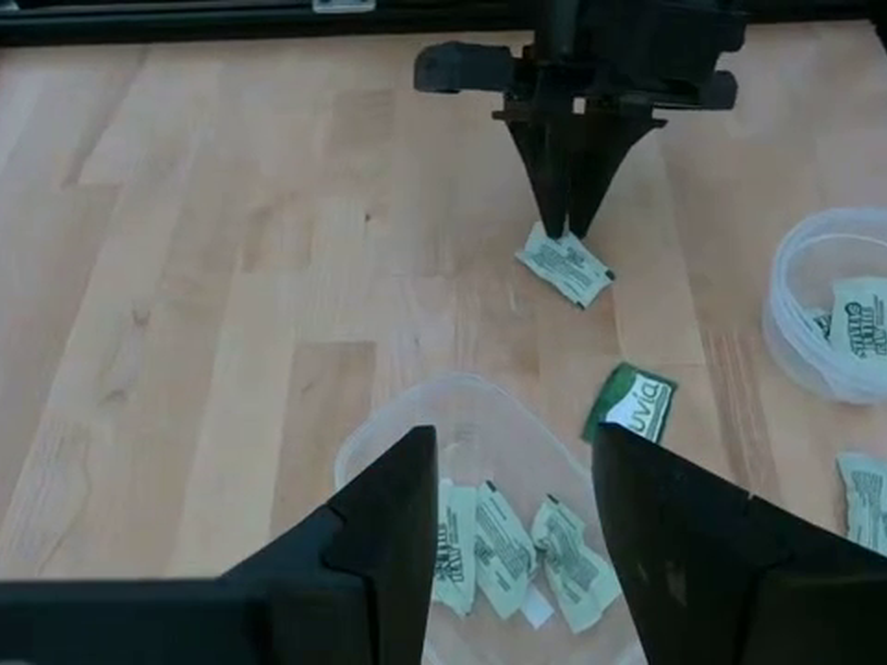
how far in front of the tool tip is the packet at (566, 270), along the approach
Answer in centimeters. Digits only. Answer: 25.8
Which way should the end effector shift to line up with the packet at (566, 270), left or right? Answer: right
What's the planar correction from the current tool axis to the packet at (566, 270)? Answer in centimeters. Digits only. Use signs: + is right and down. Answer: 5.6, 3.0
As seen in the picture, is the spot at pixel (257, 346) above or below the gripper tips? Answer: above
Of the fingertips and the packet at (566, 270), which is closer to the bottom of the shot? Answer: the fingertips
